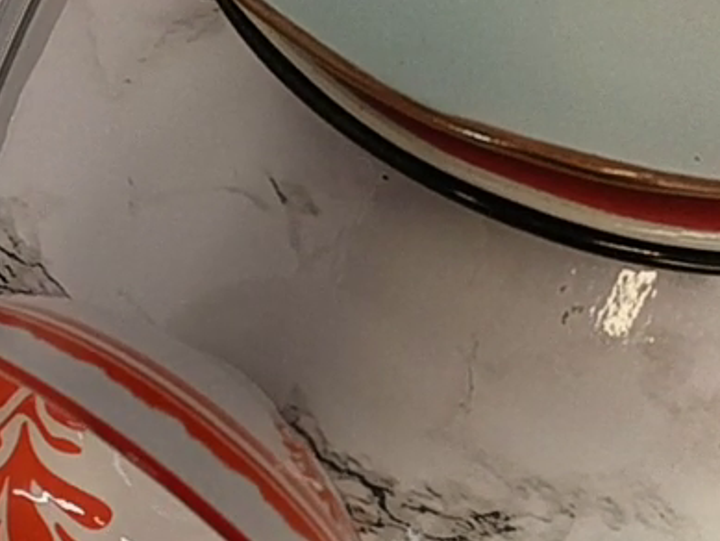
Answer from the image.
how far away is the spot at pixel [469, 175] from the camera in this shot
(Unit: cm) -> Estimated at 9.4 cm.
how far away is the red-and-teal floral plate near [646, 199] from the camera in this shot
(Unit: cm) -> Estimated at 8.5 cm.
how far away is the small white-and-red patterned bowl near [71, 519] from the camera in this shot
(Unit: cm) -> Estimated at 11.0 cm.
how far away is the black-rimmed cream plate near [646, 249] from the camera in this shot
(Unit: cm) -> Estimated at 9.4 cm.
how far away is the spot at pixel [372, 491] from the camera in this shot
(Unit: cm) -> Estimated at 13.6 cm.
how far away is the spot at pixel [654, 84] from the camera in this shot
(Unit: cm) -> Estimated at 8.4 cm.
